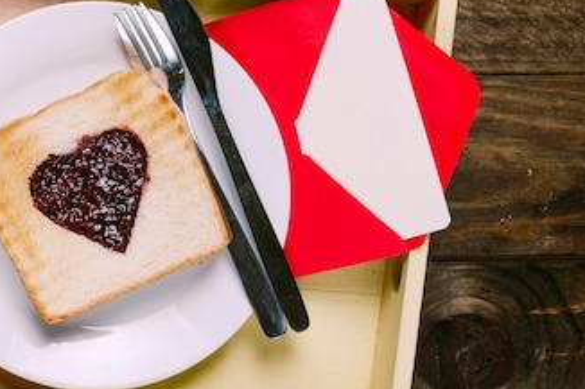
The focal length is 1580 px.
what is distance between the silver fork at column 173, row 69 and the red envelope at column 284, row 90 about 6.6cm
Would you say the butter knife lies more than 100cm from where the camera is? nope
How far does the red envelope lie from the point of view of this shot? about 84.5cm
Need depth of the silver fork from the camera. about 82.1cm
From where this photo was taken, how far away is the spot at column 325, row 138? about 84.3cm
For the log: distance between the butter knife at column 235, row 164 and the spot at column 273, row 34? about 7.3cm
